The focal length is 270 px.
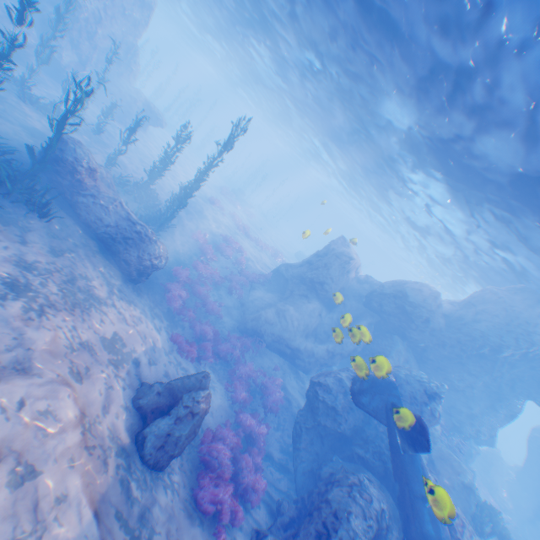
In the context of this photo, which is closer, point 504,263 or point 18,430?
point 18,430

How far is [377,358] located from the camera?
738cm

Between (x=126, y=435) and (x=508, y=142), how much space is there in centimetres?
1463

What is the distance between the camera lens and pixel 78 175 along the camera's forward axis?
10828 mm

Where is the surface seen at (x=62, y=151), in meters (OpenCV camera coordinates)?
(-7.92, -4.53, 10.33)

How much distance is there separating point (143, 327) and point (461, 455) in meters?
19.8

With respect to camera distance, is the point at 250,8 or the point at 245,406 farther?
the point at 250,8

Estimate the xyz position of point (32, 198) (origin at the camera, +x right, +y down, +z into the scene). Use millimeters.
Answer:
(-8357, -2509, 9500)

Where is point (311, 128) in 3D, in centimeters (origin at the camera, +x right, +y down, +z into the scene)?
(446, -1508, 2881)

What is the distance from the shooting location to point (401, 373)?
43.8 ft

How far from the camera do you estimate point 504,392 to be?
706 inches

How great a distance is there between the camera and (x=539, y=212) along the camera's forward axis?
10820 mm

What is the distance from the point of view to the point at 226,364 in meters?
14.5

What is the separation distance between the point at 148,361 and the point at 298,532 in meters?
6.78

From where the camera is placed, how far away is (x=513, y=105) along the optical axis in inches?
317

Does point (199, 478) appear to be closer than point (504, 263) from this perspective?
Yes

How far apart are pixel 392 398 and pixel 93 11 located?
94.5 feet

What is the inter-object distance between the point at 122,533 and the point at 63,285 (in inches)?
243

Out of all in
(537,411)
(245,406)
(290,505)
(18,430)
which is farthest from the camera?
(537,411)

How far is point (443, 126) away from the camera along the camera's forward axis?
37.3 ft

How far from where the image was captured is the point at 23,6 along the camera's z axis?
306 inches

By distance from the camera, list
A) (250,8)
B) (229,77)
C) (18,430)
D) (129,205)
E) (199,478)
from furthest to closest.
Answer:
1. (229,77)
2. (250,8)
3. (129,205)
4. (199,478)
5. (18,430)

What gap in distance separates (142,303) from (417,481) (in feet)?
40.1
